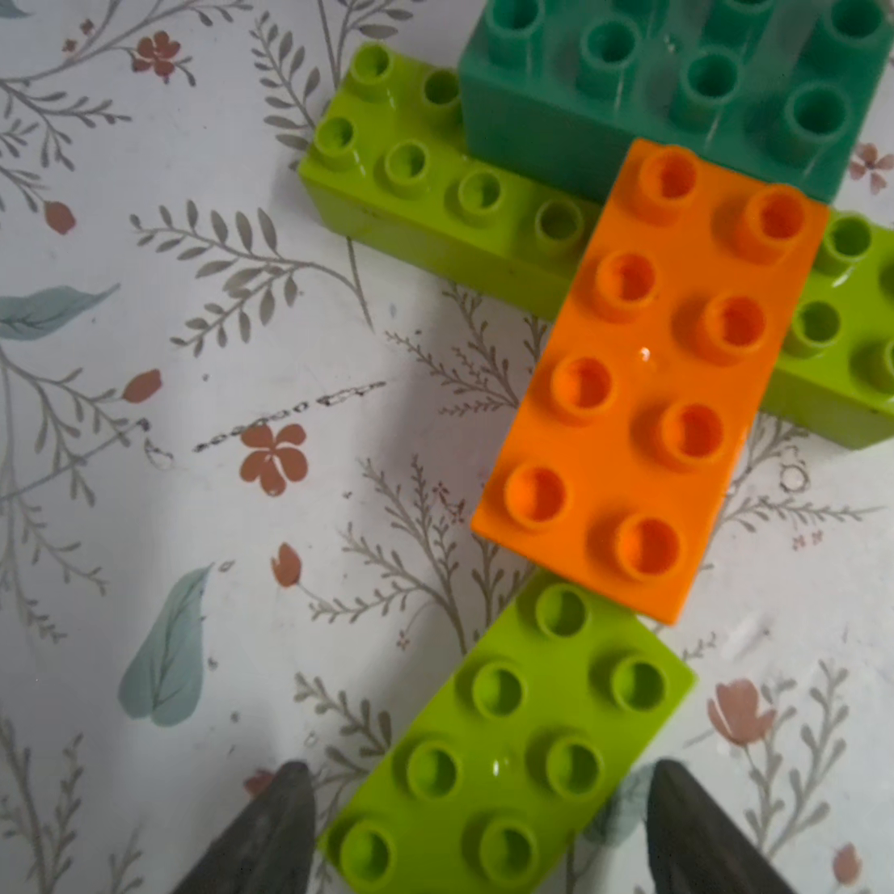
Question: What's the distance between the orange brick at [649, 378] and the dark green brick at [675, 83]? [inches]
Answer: The distance is about 1.9 inches.

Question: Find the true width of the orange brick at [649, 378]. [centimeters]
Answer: I'd say 3.2 centimeters.

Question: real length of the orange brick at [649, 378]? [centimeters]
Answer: Estimated 6.4 centimeters.

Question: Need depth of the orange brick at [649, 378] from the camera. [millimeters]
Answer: About 82 millimeters.

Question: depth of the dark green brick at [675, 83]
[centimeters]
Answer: I'd say 9.0 centimeters.

